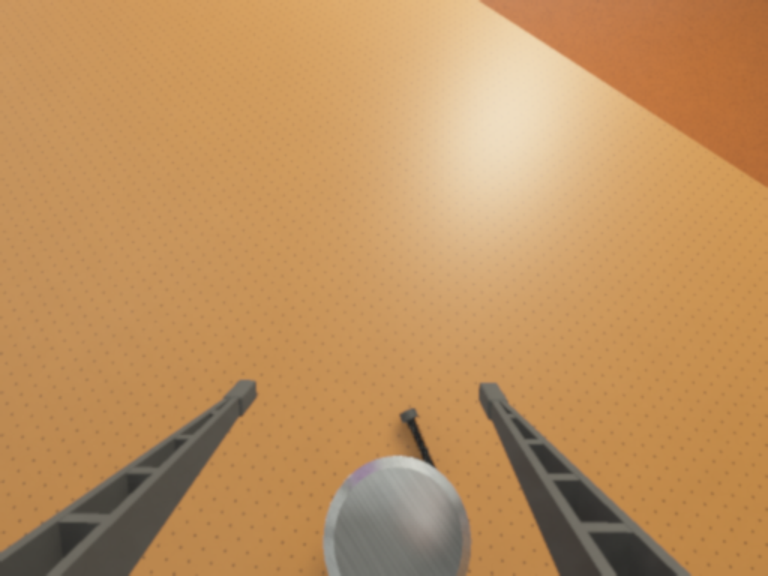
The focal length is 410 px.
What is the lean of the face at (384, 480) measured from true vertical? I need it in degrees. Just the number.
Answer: 90
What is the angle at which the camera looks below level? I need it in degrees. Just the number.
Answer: 64
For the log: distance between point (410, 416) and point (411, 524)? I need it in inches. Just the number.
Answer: 5
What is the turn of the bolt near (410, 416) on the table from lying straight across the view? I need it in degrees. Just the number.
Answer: 67
